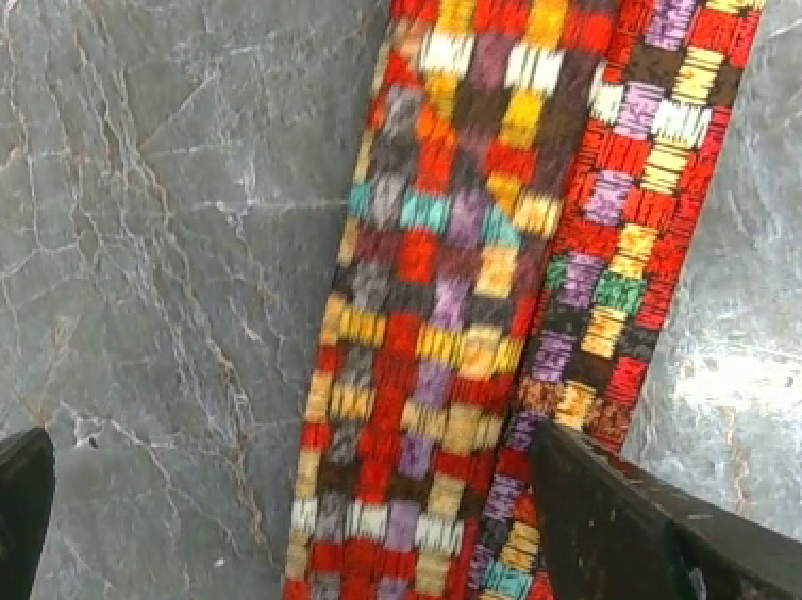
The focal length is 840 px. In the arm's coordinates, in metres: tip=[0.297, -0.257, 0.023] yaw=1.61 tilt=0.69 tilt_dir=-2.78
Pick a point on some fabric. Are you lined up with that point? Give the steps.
Fabric: at (541, 79)
Spot straight below the gripper: (292, 448)
Offset right in the picture: about 0.039 m
Offset up in the picture: about 0.063 m
Picture right, in the arm's axes = (cos(yaw), sin(yaw)) = (cos(1.61), sin(1.61)) = (-0.039, 0.999)
Picture up, in the arm's axes = (-sin(yaw), cos(yaw)) = (-0.999, -0.039)
Move = offset right * picture right + offset up * picture up = 0.039 * (-0.039, 0.999) + 0.063 * (-0.999, -0.039) = (-0.064, 0.037) m
Target = tip + move = (0.297, -0.257) + (-0.064, 0.037) = (0.233, -0.220) m
Distance to move = sqrt((-0.064)^2 + 0.037^2) = 0.074 m
Lined up (within 0.02 m)? 0.074 >= 0.02, so no
